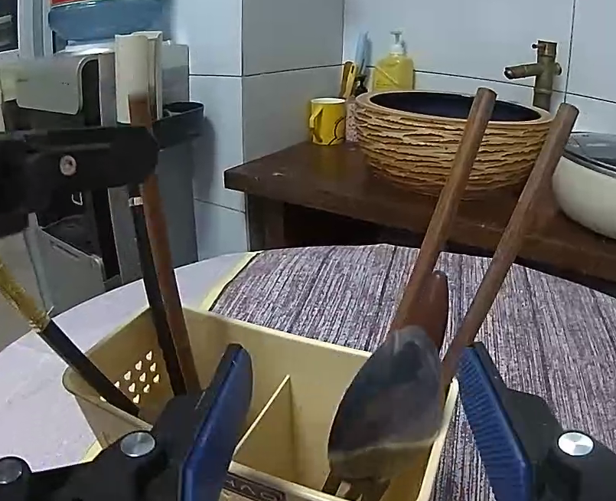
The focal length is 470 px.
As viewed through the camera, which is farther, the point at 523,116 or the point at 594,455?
the point at 523,116

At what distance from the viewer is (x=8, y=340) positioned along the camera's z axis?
1033 mm

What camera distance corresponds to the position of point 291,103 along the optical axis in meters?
1.051

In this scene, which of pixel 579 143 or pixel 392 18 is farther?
pixel 392 18

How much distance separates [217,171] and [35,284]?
593mm

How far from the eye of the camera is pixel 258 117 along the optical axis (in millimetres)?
976

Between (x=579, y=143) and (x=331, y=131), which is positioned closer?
(x=579, y=143)

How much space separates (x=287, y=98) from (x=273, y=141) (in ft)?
0.347

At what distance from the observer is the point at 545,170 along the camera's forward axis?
14.6 centimetres

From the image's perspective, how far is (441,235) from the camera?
0.163 meters

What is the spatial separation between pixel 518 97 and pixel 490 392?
1.058m

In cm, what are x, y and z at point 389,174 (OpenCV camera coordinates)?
(14.2, -13.3, 80.6)

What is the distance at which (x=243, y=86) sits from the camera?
91.1cm

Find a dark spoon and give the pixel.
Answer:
(392, 410)

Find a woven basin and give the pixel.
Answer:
[447, 147]

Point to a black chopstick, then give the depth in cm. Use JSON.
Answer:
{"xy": [63, 342], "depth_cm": 15.0}

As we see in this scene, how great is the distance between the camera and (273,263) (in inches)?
21.40

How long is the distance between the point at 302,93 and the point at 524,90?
523 millimetres

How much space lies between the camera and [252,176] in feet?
2.942

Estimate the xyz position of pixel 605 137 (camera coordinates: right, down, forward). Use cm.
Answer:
(51.7, -19.5, 68.8)
